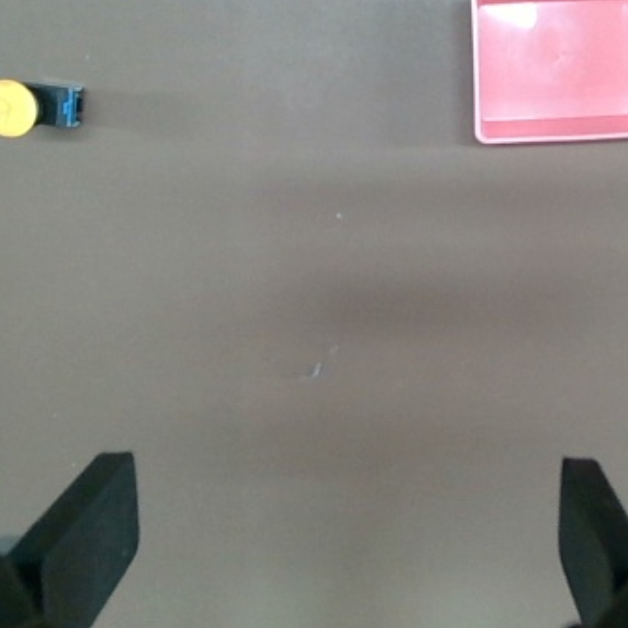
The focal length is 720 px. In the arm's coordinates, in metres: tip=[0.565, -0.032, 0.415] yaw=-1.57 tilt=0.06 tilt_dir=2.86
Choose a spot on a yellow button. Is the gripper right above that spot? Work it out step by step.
Yellow button: at (8, 99)
Spot straight below the gripper: (393, 197)
Gap right in the image: about -0.260 m
Gap up in the image: about 0.083 m
Image right, in the arm's axes = (cos(yaw), sin(yaw)) = (cos(-1.57), sin(-1.57)) = (0.001, -1.000)
Image up, in the arm's axes = (-sin(yaw), cos(yaw)) = (1.000, 0.001)
Move = gap right * image right + gap up * image up = -0.260 * (0.001, -1.000) + 0.083 * (1.000, 0.001) = (0.083, 0.260) m
Target = tip + move = (0.565, -0.032) + (0.083, 0.260) = (0.648, 0.228) m
Distance to move = sqrt(0.083^2 + 0.260^2) = 0.273 m
Lined up (within 0.02 m)? 0.273 >= 0.02, so no
